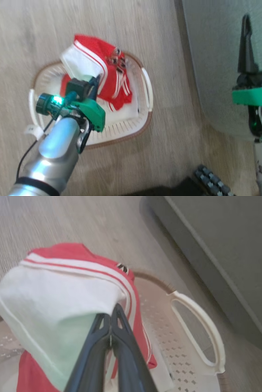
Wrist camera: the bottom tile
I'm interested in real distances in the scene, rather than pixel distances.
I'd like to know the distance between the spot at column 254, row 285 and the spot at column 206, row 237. Approximately 11.7 centimetres
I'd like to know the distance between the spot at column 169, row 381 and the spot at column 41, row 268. Approximately 28.6 centimetres
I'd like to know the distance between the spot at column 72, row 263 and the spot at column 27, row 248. Approximately 32.2 centimetres
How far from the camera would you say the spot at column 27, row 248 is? Approximately 35.5 centimetres
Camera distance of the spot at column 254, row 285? Approximately 28.9 centimetres
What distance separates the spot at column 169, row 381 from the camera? Approximately 29.9 centimetres
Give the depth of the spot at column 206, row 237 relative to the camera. Approximately 31.8 centimetres
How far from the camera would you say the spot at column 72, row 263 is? Approximately 11.7 centimetres
